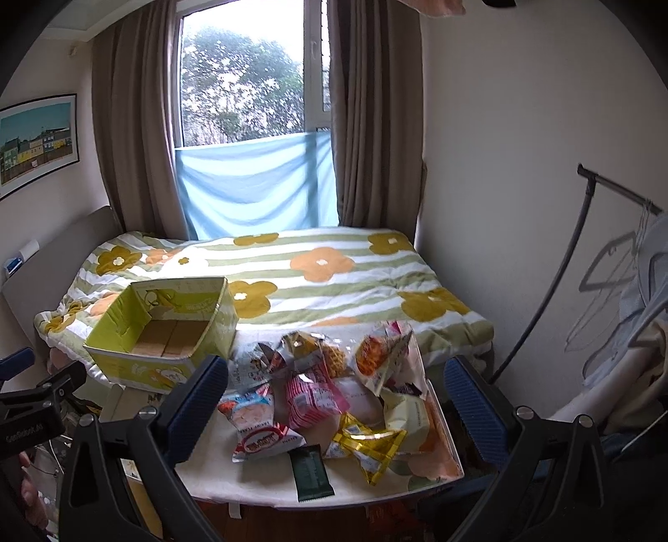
Question: In this picture, how far from the camera is the striped flower quilt at (317, 275)? Tell me briefly.
Answer: That's 43.7 in.

Question: In this picture, how far from the camera is the pink pack at (313, 396)? Tell me briefly.
Answer: That's 14.2 in.

Question: In this picture, how far from the camera is the red-and-white bag at (255, 421)? Tell me briefly.
Answer: That's 12.6 in.

Question: In this picture, how far from the camera is the gold bag at (368, 442)? Tell me briefly.
Answer: That's 11.5 in.

Question: In this picture, how far from the camera is the dark green bar at (311, 471)? Tell me briefly.
Answer: That's 12.0 in.

Question: In this picture, how far from the camera is the empty yellow-green cardboard box at (167, 329)? Tell me briefly.
Answer: That's 21.8 in.

